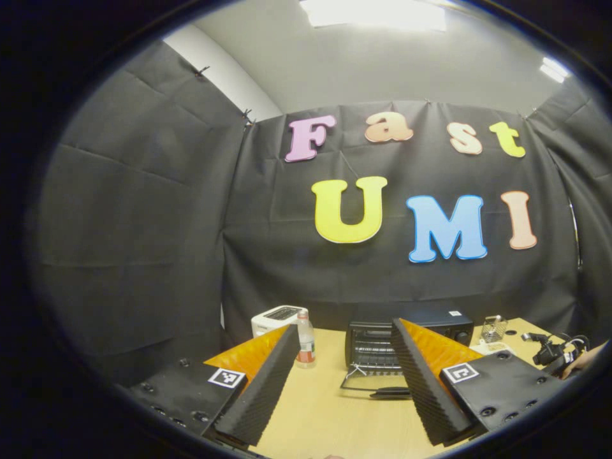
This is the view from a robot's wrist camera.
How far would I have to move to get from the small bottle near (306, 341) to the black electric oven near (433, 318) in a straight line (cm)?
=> approx 38 cm
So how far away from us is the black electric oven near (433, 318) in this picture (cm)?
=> Roughly 44 cm.
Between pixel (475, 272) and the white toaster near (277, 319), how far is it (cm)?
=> Around 81 cm, point to point.
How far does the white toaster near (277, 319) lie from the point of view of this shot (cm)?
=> Maybe 60 cm.
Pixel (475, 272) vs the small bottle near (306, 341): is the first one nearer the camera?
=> no
